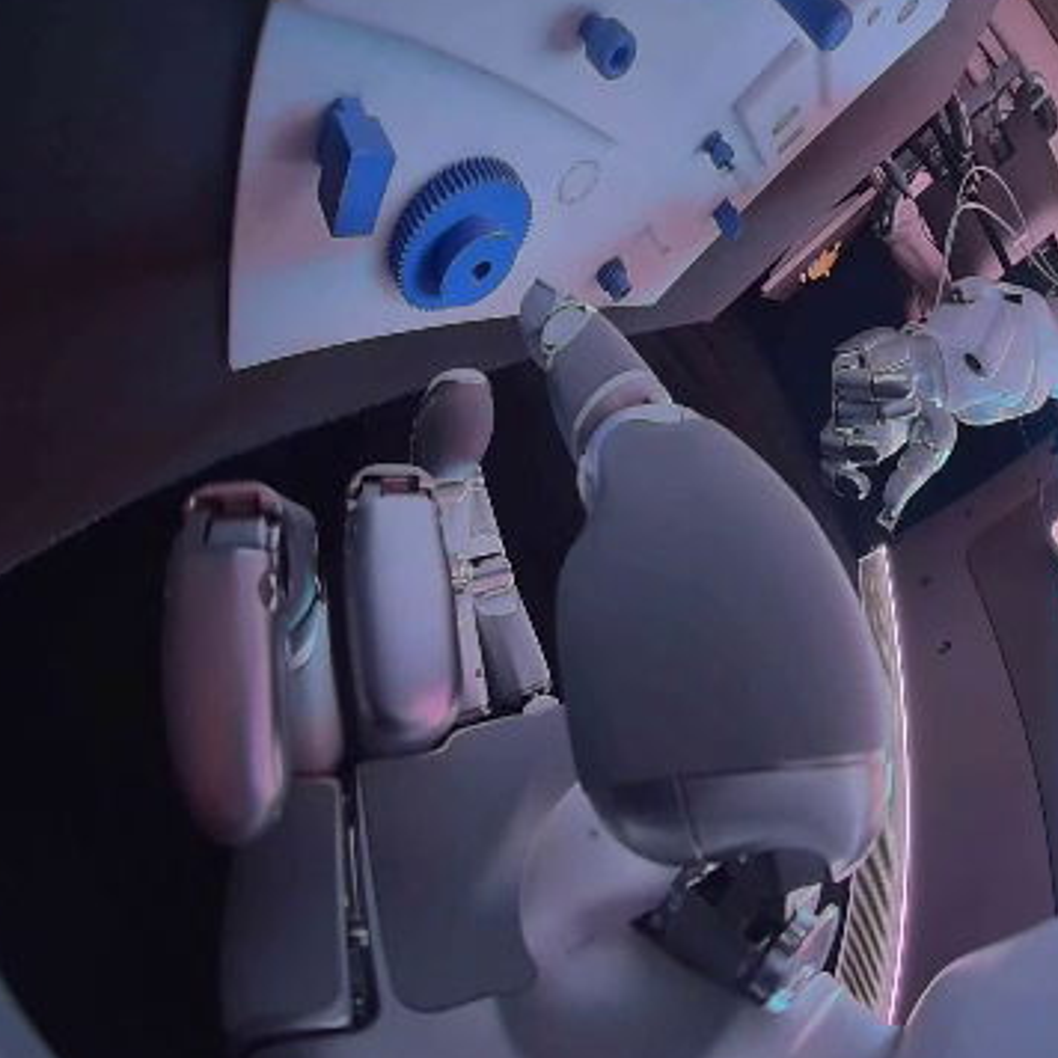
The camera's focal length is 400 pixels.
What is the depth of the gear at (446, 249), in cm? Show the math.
Physical size ≈ 5.5 cm
Edges: (401, 294), (517, 179)
Size in the image = sqrt((517 - 401)^2 + (294 - 179)^2) = 163 px
Distance from the camera = focal length * physical size / size in the image = 400 * 5.5 / 163 = 13.5 cm
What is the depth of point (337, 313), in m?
0.143
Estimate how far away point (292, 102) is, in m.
0.069
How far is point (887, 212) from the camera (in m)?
1.071
